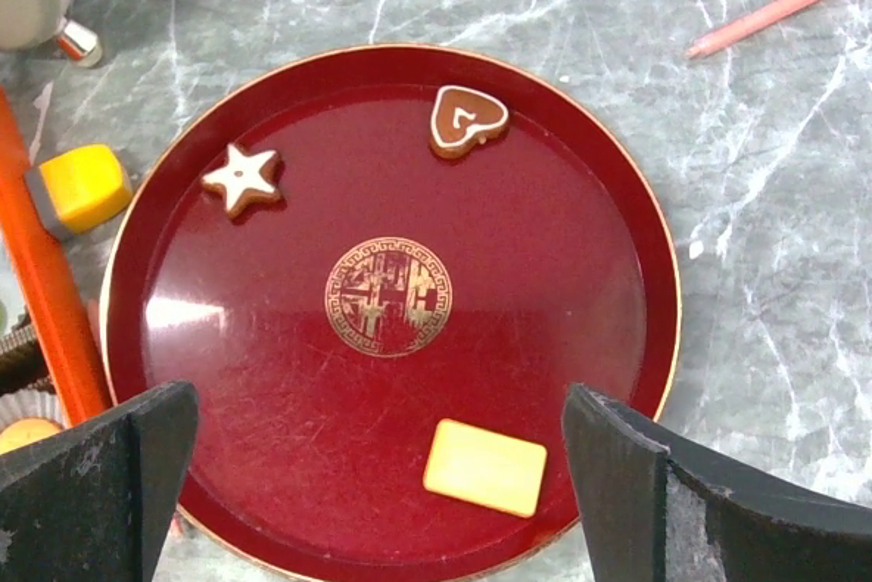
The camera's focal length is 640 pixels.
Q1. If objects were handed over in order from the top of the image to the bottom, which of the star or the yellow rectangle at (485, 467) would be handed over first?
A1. The star.

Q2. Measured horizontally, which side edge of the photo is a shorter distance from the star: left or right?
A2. Left.

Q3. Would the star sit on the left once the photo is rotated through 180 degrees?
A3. No.

